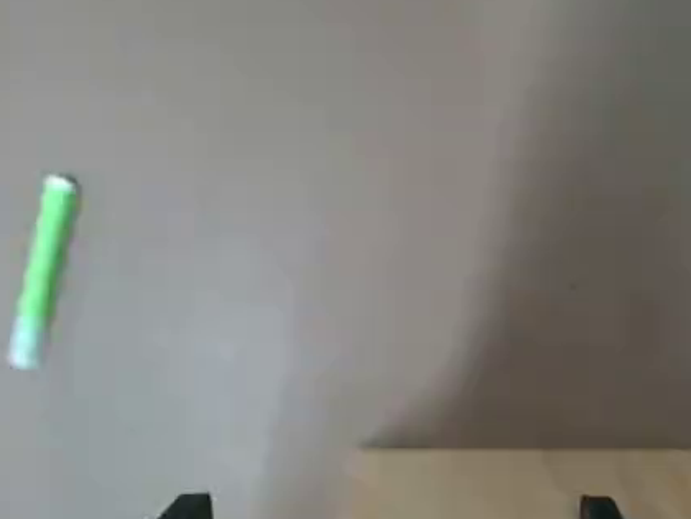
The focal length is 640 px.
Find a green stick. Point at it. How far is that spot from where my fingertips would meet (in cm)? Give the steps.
Where the fingertips would meet: at (400, 506), depth ≈ 15.6 cm
Green stick: at (46, 272), depth ≈ 41.1 cm
Ahead = object depth − fingertip depth = 41.1 − 15.6 = 25.5 cm
Right of the fingertips ≈ -24.3 cm
Down from the fingertips ≈ -6.8 cm
Straight-line distance = √(ahead² + right² + down²) = √(25.5² + (-24.3)² + (-6.8)²) = 35.9 cm
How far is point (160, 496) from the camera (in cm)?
43.4
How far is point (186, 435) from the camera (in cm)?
42.8
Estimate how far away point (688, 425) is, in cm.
43.0
